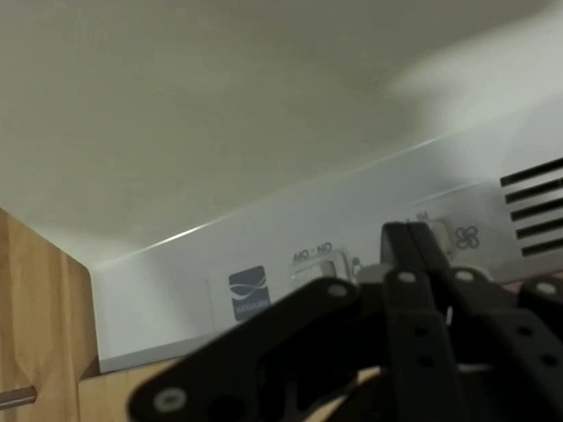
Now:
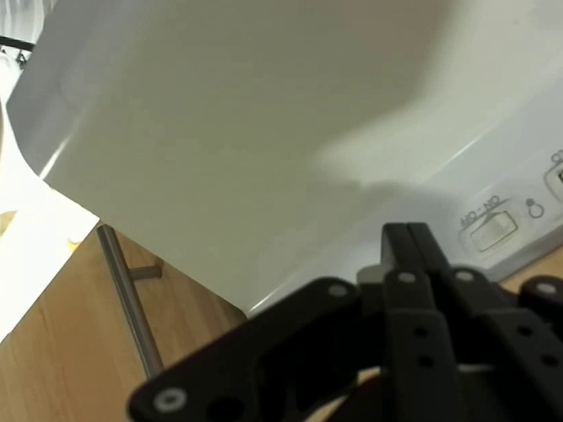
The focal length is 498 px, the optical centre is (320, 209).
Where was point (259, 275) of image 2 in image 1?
[100, 243]
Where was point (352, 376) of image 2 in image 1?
on the gripper
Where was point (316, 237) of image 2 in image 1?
[161, 224]
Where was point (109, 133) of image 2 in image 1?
out of view
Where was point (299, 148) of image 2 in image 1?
[137, 138]
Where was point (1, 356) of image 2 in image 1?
out of view
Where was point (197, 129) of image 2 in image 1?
[17, 88]
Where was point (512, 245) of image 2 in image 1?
hidden
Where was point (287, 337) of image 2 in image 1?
on the gripper
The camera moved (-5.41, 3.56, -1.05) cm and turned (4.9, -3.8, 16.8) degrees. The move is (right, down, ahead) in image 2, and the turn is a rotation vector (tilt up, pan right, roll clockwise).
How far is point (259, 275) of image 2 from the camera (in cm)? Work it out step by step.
In image 1: (100, 243)
Lens distortion: small
Without the rotation = (100, 243) rotated by (-4.9, 3.8, -16.8) degrees = (160, 341)
Parallax in x = 160 - 259 = -99 px
Pixels from centre = 160 - 320 = -160 px
Depth = (focal length * move right - pixels from centre * move ahead) / parallax = (498 * (-5.41) - (-160) * (-1.05)) / (-99) = (-2694.18 - 168) / (-99) = -2862.18 / (-99) = 28.9 cm
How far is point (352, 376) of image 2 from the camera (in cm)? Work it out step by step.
In image 1: it moves with the camera, so can't triangulate
Estimated depth ~ 12.4 cm
